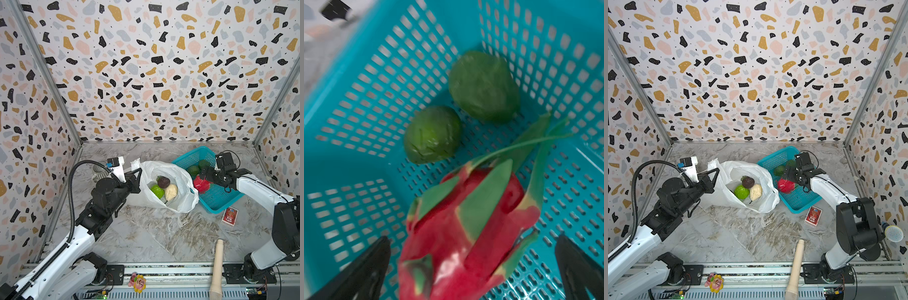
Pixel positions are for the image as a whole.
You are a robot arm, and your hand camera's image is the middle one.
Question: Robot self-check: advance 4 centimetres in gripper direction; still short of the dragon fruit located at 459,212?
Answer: No.

